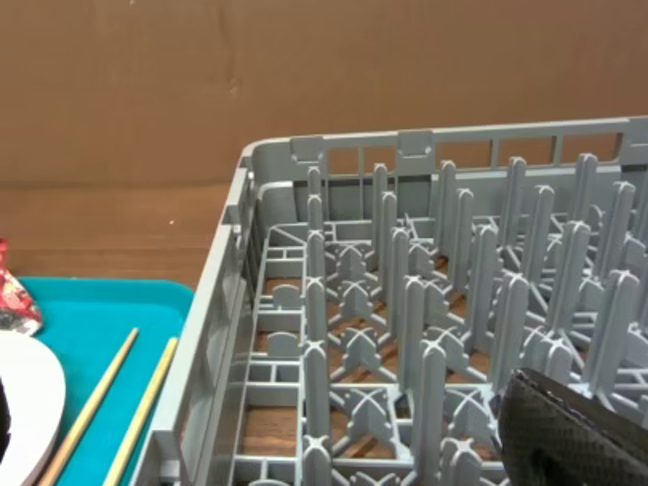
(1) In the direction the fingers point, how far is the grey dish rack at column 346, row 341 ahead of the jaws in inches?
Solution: About 8 inches, forward only.
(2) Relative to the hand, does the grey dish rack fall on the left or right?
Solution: Should be right.
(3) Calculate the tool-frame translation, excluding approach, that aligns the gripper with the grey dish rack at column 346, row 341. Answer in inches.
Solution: Move the gripper 2 inches right and 6 inches down.
